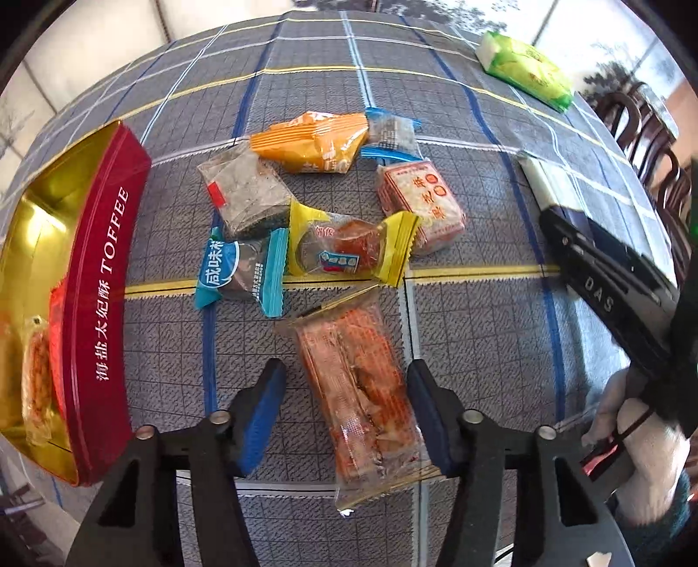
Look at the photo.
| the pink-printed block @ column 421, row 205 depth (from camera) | 12.5 centimetres |
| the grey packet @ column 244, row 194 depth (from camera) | 11.6 centimetres |
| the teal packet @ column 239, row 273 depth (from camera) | 10.9 centimetres |
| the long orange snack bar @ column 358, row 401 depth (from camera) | 10.3 centimetres |
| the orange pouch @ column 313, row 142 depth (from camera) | 12.5 centimetres |
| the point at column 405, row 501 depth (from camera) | 10.8 centimetres |
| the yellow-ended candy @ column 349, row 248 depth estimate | 11.2 centimetres |
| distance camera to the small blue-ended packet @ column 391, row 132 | 14.2 centimetres |
